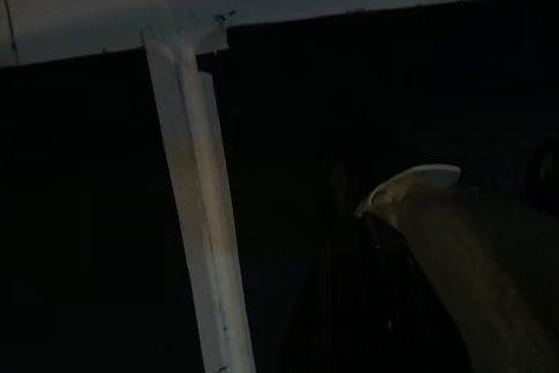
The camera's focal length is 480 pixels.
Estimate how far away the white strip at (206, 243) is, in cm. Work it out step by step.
Actual size ≈ 6.4 cm
Edge pixels: (184, 247), (236, 238)
Apparent size = √((236 − 184)² + (247 − 238)²) = 53 px
Distance from the camera = focal length × actual size / apparent size = 480 × 6.4 / 53 = 58.0 cm
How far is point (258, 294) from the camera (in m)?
0.582
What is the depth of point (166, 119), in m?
0.565
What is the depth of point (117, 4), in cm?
55.4
